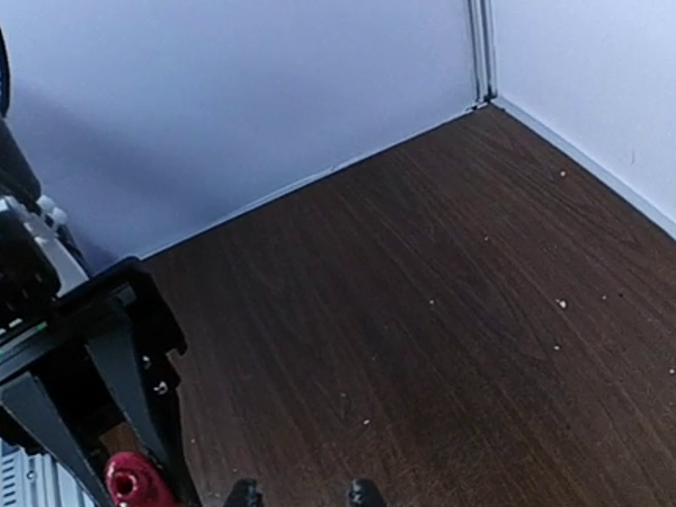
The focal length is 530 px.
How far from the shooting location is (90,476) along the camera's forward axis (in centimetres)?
16.6

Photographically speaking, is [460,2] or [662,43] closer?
[662,43]

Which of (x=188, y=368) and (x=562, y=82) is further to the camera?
(x=562, y=82)

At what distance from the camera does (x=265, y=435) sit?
0.50m

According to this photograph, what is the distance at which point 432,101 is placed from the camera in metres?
0.83

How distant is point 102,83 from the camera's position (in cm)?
59.6

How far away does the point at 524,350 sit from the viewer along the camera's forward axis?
1.658 ft

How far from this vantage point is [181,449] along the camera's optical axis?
20.8cm

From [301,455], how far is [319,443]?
0.066 feet

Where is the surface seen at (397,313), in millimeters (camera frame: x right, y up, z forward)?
(64, -64, 571)

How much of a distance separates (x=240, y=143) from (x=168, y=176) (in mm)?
112

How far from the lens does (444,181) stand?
703 millimetres

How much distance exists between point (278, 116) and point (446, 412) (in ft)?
1.52

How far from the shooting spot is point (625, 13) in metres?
0.51

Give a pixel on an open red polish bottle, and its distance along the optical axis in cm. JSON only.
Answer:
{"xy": [141, 490], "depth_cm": 15.8}

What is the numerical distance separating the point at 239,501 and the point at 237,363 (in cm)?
49.8

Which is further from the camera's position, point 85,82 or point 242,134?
point 242,134

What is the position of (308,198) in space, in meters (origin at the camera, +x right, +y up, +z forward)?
(-0.041, 0.076, 0.731)
